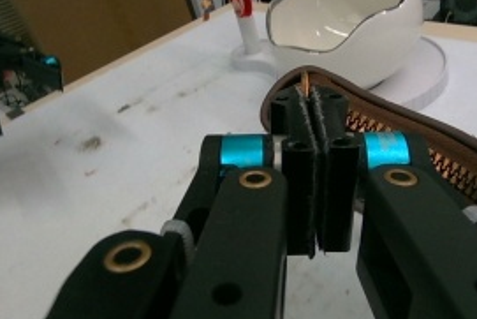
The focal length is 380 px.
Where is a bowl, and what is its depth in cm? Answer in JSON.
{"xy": [347, 13], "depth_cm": 37.9}
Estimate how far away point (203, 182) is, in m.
0.085
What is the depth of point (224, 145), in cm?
9.5
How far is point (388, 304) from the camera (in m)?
0.072
